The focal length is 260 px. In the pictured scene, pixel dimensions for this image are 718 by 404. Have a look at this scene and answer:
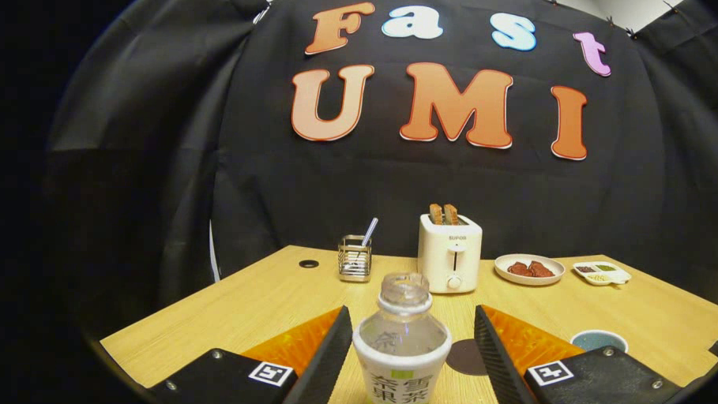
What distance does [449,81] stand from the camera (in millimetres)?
684

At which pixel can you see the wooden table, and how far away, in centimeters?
(244, 305), 40.8 centimeters

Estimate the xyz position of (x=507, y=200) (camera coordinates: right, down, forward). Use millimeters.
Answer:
(433, -8, 671)

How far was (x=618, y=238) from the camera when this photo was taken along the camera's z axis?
59.0cm

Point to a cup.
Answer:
(600, 342)

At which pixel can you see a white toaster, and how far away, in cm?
(449,252), 45.4 cm

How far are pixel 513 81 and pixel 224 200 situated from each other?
110.2cm

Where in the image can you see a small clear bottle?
(402, 357)

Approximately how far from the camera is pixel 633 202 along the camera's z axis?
1.844 ft

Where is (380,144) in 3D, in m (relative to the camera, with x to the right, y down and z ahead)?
(0.058, -0.193, 0.743)

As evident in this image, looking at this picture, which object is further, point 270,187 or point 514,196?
point 270,187

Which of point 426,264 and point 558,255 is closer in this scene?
point 426,264

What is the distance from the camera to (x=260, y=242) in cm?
86.6

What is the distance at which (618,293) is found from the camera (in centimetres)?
30.7

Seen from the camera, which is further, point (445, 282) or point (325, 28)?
point (325, 28)

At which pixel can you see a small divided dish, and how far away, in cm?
[602,273], 41.5 cm

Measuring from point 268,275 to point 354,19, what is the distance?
3.465ft

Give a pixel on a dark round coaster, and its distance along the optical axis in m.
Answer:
(465, 358), 0.255 m

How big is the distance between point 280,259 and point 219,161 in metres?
0.518

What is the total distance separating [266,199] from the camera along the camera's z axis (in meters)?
0.865

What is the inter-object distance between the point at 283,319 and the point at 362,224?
0.458 metres

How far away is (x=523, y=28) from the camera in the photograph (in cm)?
62.8

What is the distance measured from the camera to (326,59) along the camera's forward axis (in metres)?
0.796
